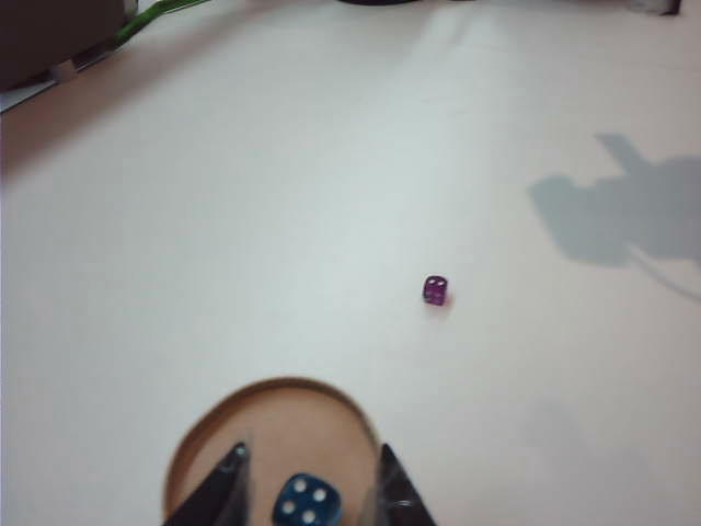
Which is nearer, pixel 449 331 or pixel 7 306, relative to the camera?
pixel 449 331

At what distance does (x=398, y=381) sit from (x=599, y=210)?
18.5 centimetres

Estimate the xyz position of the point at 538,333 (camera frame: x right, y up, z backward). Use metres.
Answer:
(0.092, -0.036, -0.257)

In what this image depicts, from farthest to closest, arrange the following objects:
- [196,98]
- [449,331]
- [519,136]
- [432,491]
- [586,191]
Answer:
[196,98] → [519,136] → [586,191] → [449,331] → [432,491]

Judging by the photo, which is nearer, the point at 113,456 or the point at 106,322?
the point at 113,456

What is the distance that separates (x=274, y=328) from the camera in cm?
27.0

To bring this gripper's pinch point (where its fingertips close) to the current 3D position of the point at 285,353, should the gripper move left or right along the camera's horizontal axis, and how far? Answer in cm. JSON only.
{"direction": "left", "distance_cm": 2.9}

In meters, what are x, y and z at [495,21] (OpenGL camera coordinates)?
(0.157, 0.281, -0.578)

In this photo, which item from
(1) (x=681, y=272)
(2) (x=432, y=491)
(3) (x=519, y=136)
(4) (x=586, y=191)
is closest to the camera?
(2) (x=432, y=491)

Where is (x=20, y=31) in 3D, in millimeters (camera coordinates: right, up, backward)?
(-314, 216, -458)

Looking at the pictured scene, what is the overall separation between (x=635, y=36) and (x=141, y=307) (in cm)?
54.6

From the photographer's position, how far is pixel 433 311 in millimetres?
272

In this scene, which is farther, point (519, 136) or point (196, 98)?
point (196, 98)

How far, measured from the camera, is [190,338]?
0.268 meters

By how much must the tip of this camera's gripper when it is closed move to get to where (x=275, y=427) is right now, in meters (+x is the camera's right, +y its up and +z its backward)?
(-0.013, -0.005, -0.035)

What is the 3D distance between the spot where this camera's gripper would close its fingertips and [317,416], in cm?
3.6

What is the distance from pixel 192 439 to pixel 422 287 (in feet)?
0.586

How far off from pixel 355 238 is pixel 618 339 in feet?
0.521

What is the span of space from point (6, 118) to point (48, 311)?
0.289 meters

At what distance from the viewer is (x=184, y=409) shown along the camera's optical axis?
238mm

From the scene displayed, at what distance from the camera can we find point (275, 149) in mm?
403

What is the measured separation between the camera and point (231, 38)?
58.7 centimetres

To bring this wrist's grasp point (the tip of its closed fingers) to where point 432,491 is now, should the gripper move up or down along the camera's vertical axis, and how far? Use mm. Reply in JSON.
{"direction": "down", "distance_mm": 55}

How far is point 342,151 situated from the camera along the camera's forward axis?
396 millimetres

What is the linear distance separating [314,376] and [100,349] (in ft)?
0.388

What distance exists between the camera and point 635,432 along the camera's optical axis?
0.217 metres

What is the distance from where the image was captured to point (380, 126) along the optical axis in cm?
42.0
